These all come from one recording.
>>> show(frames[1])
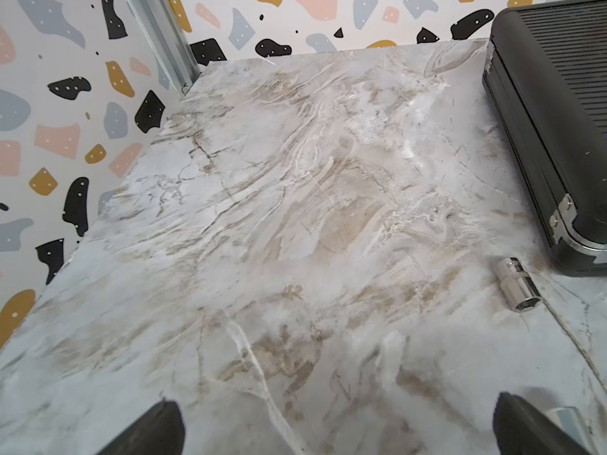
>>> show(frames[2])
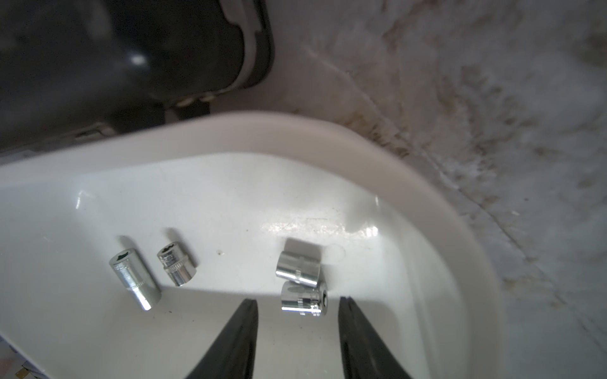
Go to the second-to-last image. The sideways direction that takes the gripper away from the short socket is left.
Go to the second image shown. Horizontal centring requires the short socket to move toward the right.
